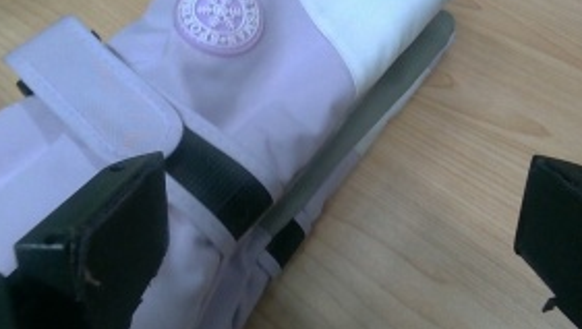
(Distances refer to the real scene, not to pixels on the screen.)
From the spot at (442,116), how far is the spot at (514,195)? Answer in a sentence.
The straight-line distance between the spot at (442,116) and the spot at (514,195) is 2.0 inches.
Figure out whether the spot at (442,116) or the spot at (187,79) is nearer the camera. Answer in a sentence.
Comparing the spot at (187,79) and the spot at (442,116), the smaller distance from the camera belongs to the spot at (187,79).
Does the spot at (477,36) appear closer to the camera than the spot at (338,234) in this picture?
No
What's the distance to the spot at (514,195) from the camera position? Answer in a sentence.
From the viewpoint of this photo, the spot at (514,195) is 7.7 inches away.
